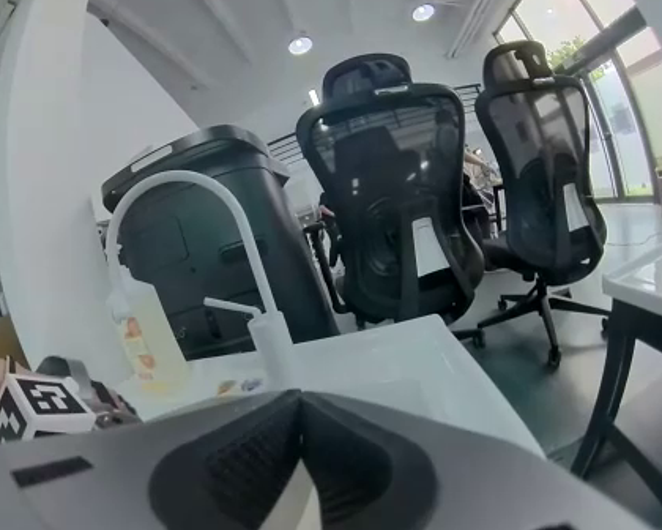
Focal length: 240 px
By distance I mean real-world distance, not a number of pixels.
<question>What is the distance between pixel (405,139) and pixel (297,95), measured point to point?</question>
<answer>5.42m</answer>
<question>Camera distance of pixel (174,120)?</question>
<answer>2.15m</answer>
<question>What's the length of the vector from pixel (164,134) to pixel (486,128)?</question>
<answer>2.70m</answer>
